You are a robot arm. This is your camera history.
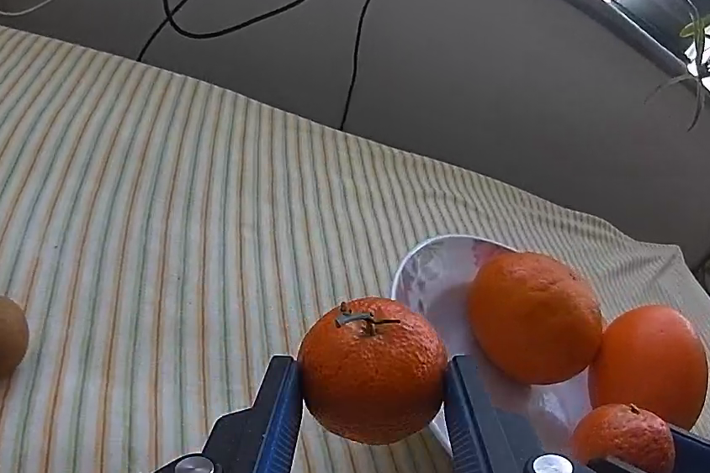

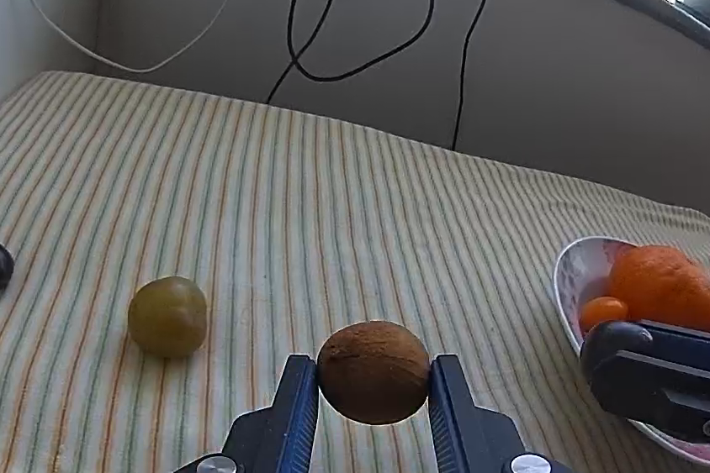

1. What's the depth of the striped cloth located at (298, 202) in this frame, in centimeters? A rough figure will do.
30 cm
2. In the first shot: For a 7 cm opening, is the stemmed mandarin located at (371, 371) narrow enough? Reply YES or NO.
YES
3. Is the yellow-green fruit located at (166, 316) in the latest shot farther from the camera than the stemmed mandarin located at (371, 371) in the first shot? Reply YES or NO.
YES
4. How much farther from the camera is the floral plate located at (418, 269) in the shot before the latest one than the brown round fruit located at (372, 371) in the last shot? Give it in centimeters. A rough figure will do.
14 cm
